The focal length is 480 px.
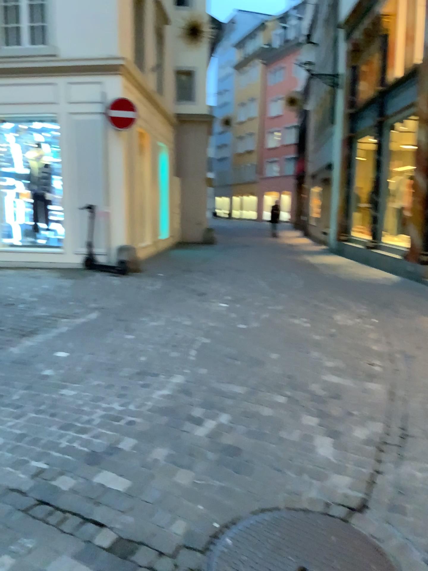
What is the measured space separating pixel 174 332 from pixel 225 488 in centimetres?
249

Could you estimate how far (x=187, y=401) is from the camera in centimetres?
309

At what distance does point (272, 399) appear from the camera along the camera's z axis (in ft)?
10.3

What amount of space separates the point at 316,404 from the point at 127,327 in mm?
2306

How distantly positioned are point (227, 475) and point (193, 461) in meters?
0.20

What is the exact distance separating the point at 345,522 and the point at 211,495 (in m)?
0.59

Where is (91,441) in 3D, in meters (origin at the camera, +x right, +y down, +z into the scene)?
(-0.66, 0.87, 2.56)

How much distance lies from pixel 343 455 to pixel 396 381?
122 centimetres

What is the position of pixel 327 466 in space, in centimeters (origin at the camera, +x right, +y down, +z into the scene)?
(58, 94, 240)

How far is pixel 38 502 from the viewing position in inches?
81.3

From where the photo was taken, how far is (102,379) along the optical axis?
136 inches

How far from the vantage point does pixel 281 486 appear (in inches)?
88.0

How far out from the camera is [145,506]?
6.78 feet

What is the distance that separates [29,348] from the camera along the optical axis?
13.9 ft

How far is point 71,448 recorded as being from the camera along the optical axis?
8.21 feet

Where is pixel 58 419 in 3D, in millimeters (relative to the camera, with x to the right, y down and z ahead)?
(-922, 832, 2832)

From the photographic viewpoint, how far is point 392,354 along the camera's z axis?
409 cm
